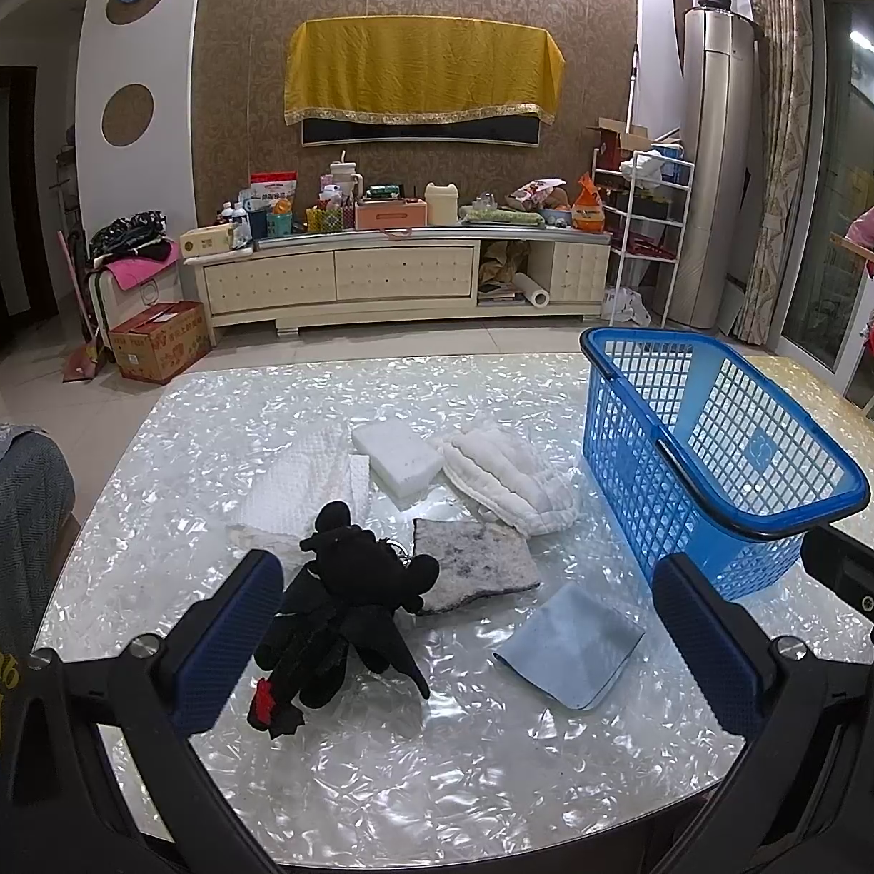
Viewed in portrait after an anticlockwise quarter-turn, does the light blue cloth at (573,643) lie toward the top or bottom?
top
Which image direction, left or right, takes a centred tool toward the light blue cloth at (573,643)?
right
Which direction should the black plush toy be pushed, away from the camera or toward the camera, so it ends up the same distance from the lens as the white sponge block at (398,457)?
away from the camera
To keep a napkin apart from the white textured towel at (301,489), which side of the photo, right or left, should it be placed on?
right
